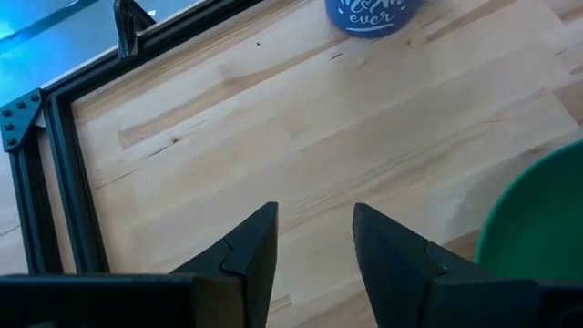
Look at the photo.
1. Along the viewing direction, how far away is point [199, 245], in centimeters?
around 30.8 centimetres
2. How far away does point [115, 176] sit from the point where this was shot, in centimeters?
around 34.1 centimetres
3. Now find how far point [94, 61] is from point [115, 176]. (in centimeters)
around 14.3 centimetres
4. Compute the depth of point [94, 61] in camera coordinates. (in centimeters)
around 35.3 centimetres
